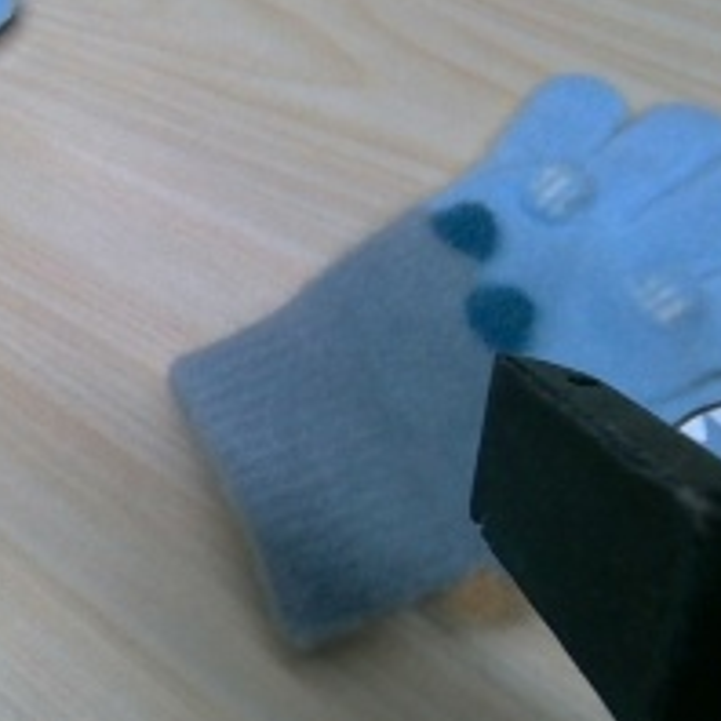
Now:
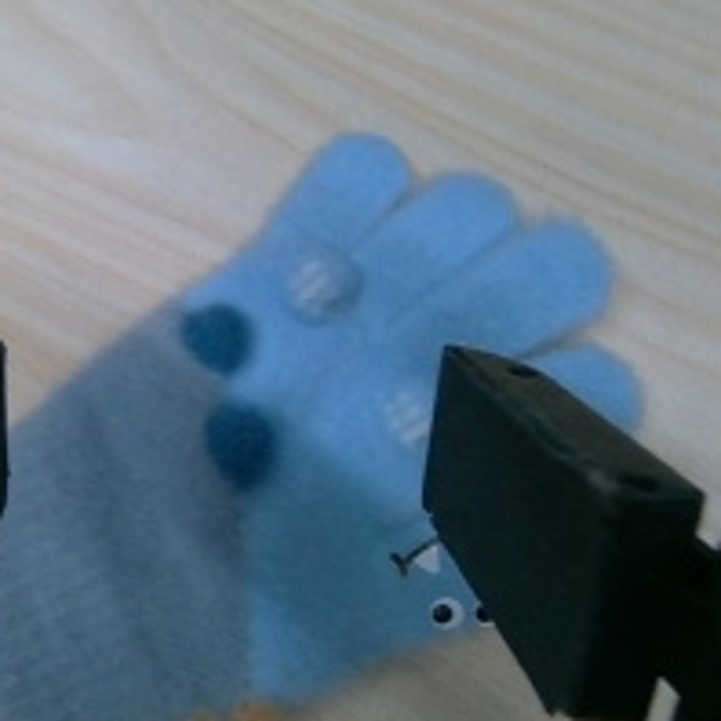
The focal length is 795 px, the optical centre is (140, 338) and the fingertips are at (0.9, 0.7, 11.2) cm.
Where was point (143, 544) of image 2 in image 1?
[406, 415]
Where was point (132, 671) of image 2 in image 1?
[411, 525]
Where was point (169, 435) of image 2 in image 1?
[427, 315]
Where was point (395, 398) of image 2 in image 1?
[643, 283]
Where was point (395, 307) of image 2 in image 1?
[631, 208]
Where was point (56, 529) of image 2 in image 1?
[326, 395]
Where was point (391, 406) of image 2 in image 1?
[640, 290]
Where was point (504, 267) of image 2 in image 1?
out of view
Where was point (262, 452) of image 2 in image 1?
[526, 324]
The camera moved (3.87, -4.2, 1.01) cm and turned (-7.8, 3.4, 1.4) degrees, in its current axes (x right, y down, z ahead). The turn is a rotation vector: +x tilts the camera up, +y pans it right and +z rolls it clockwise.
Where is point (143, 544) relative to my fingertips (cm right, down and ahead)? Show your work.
Match in image 1: (406, 415)
Lens distortion: small
With the camera's turn undone = (406, 415) rotated by (7.8, -3.4, -1.4) degrees = (354, 300)
Parallax in y = 300 - 544 = -244 px
Pixels from centre = 300 - 338 = -38 px
Depth = (focal length * move down - pixels from centre * move ahead) / parallax = (795 * (-4.2) - (-38) * 1.01) / (-244) = (-3339 - (-38.38)) / (-244) = -3300.62 / (-244) = 13.5 cm
Right of the camera = (x - centre x) * depth / focal length = (143 - 140) * 13.5 / 795 = 0.1 cm
Down from the camera = (y - centre y) * depth / focal length = (544 - 338) * 13.5 / 795 = 3.5 cm
From the fingertips = (right, down, depth) - fingertips = (0.1, 3.5, 13.5) - (0.9, 0.7, 11.2) = (-0.8, 2.8, 2.3) cm
Between the fingers? no
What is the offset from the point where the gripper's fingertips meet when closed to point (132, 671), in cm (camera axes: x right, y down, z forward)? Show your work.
Match in image 1: (411, 525)
Lens distortion: small
With the camera's turn undone = (411, 525) rotated by (7.8, -3.4, -1.4) degrees = (357, 406)
Parallax in y = 406 - 671 = -265 px
Pixels from centre = 406 - 338 = 68 px
Depth = (focal length * move down - pixels from centre * move ahead) / parallax = (795 * (-4.2) - 68 * 1.01) / (-265) = (-3339 - 68.68) / (-265) = -3407.68 / (-265) = 12.9 cm
Right of the camera = (x - centre x) * depth / focal length = (132 - 140) * 12.9 / 795 = -0.1 cm
Down from the camera = (y - centre y) * depth / focal length = (671 - 338) * 12.9 / 795 = 5.4 cm
From the fingertips = (right, down, depth) - fingertips = (-0.1, 5.4, 12.9) - (0.9, 0.7, 11.2) = (-1.0, 4.7, 1.7) cm
Between the fingers? no
